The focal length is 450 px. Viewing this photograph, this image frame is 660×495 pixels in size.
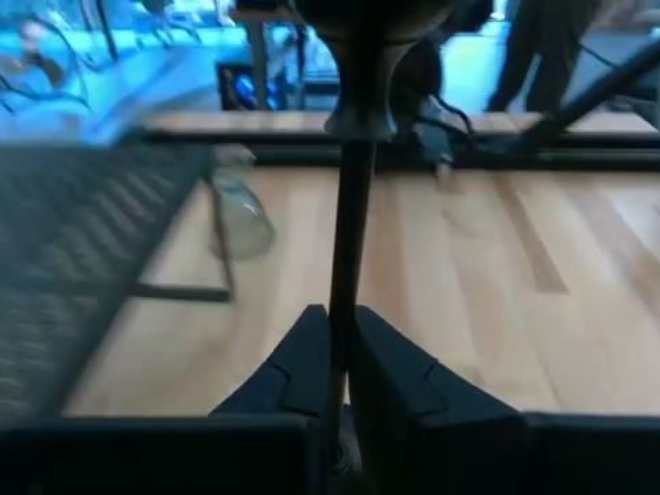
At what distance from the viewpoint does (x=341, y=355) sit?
0.10 meters

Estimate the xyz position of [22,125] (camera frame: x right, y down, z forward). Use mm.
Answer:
(-2129, -843, 2920)

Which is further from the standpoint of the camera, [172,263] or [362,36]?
[172,263]

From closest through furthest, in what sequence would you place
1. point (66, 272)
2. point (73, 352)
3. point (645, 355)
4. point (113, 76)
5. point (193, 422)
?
point (193, 422)
point (73, 352)
point (66, 272)
point (645, 355)
point (113, 76)

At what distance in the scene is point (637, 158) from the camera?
54.8 centimetres

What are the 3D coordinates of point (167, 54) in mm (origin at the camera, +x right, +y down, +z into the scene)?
(-1599, -1888, 4248)

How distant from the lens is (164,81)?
3.60 meters

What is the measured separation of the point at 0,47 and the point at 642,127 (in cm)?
394.2

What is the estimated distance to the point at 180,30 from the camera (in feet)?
14.30

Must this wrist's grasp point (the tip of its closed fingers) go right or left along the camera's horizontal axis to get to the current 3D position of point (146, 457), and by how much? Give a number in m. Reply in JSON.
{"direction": "left", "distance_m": 0.017}

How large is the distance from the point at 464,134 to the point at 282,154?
227 mm

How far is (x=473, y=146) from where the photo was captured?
0.56 m

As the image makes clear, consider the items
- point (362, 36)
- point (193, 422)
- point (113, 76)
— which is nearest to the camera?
point (193, 422)

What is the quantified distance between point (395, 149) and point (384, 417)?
0.51 metres

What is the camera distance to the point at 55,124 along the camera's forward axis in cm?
294.3

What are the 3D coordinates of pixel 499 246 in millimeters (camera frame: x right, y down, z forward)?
(162, 0, 440)

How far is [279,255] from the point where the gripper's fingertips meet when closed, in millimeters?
326

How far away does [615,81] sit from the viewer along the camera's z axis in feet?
1.61

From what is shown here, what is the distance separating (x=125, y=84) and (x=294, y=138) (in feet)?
11.87

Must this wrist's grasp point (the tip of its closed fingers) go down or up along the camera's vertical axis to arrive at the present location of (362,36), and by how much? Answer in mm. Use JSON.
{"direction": "up", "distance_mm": 55}

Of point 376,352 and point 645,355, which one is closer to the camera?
point 376,352

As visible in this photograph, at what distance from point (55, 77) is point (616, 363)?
395.9 centimetres

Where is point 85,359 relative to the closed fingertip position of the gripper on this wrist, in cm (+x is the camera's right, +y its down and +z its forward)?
(-9.3, 2.2, 4.9)

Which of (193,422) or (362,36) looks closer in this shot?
(193,422)

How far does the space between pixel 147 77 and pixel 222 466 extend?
4.25 m

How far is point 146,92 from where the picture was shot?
3417 millimetres

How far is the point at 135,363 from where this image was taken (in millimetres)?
324
